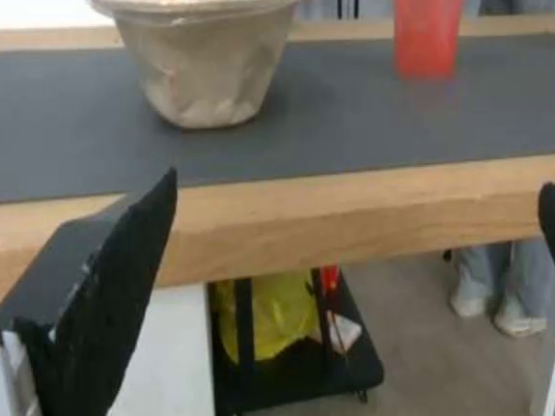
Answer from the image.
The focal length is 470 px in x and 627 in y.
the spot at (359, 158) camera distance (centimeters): 27
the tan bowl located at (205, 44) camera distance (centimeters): 27
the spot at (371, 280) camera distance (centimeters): 160
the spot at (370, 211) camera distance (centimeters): 22
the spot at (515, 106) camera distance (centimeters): 34
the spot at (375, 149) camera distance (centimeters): 28
